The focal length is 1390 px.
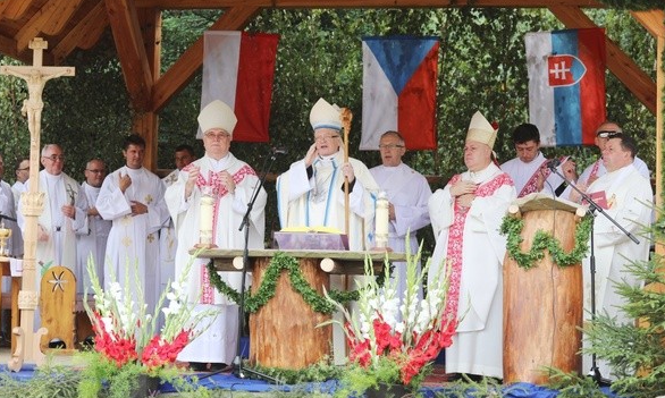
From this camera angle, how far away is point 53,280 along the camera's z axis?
1173 centimetres

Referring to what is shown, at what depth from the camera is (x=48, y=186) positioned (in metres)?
13.3

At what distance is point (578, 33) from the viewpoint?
13436 millimetres

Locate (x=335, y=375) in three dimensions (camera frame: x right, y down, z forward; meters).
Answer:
(0.02, 1.14, 8.93)

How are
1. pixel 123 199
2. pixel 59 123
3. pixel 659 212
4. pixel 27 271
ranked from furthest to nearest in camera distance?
pixel 59 123 → pixel 123 199 → pixel 27 271 → pixel 659 212

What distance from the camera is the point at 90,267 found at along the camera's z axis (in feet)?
28.2

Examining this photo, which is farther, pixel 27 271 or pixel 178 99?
pixel 178 99

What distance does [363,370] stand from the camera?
8218mm

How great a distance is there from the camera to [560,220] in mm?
8952

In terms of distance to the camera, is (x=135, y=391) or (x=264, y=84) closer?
(x=135, y=391)

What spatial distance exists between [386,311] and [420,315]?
8.3 inches

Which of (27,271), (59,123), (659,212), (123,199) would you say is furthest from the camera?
(59,123)

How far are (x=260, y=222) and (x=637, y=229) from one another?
2.99 m

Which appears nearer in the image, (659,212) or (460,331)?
(659,212)

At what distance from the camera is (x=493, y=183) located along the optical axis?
10412 mm

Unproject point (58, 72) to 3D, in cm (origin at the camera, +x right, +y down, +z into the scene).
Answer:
(-208, -97, 1052)

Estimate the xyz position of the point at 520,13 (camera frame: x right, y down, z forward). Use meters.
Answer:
(2.10, -2.08, 15.48)

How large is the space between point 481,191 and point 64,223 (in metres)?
4.73

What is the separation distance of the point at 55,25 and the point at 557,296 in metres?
6.26

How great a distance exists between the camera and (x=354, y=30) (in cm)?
1619

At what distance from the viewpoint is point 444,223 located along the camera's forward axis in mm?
10668

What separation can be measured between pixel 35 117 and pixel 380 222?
2.91 meters

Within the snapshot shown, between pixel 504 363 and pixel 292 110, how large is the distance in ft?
23.0
